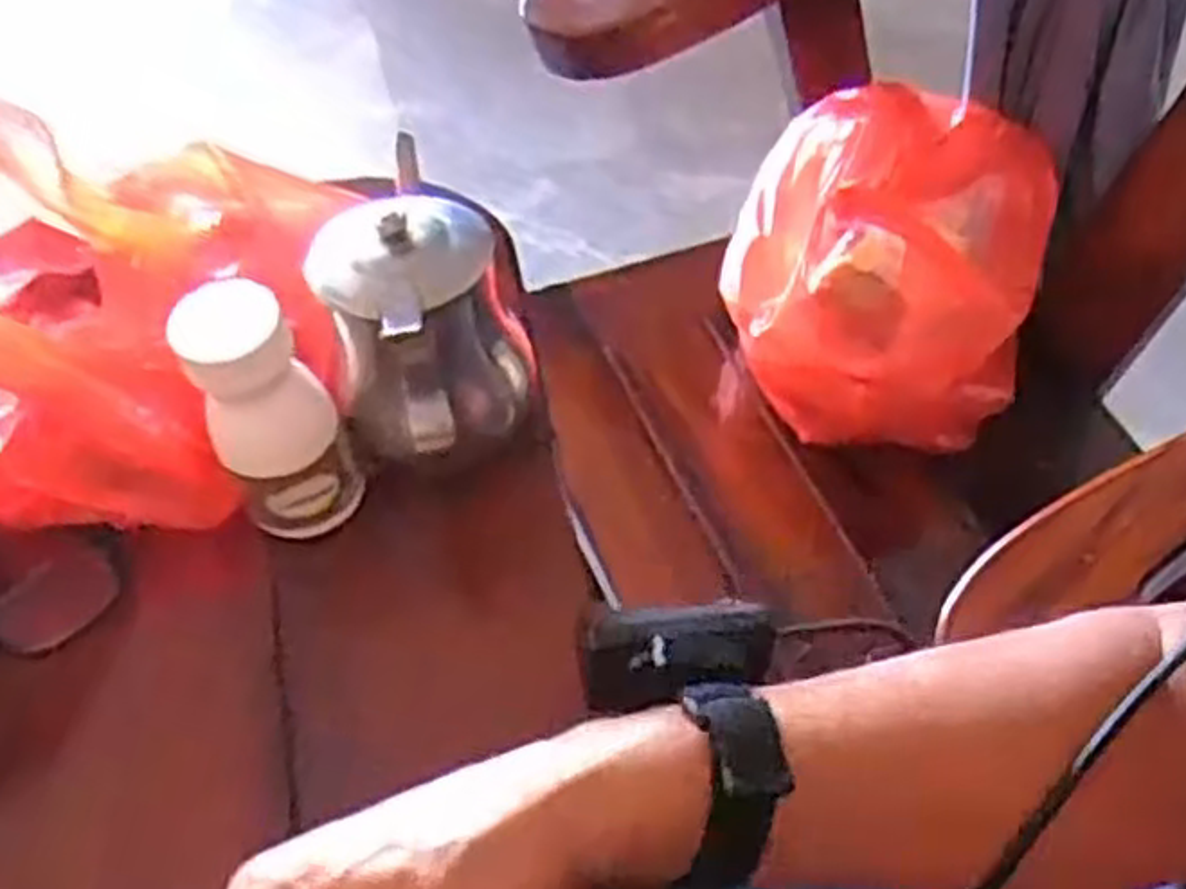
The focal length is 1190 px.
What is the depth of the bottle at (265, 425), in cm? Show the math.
Endpoints: (198, 287), (331, 531)
True span ≈ 10.9 cm
Apparent span = √((331 - 198)² + (531 - 287)²) = 278 px
Distance from the camera = focal length · true span / apparent span = 1190 · 10.9 / 278 = 46.7 cm
